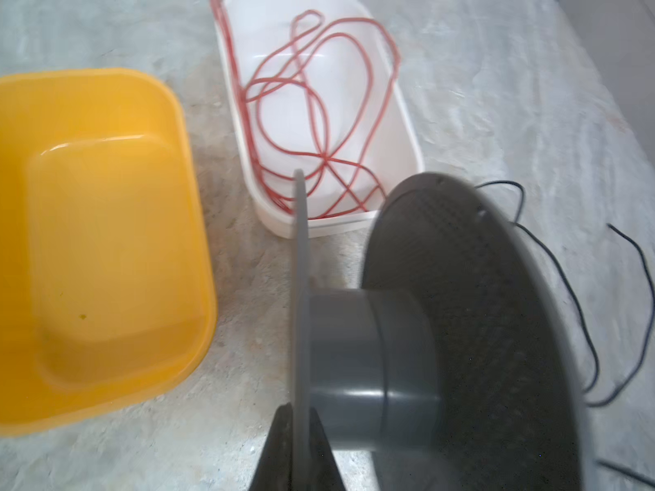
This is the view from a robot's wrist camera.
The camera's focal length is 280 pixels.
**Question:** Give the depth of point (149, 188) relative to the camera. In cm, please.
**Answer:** 24.9

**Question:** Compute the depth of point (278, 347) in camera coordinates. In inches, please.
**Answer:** 9.7

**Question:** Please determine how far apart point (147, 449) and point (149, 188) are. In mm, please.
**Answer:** 214

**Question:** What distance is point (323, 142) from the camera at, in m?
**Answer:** 0.323

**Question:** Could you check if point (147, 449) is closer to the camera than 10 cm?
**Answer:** nope

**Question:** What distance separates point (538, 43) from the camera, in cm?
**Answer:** 49.6

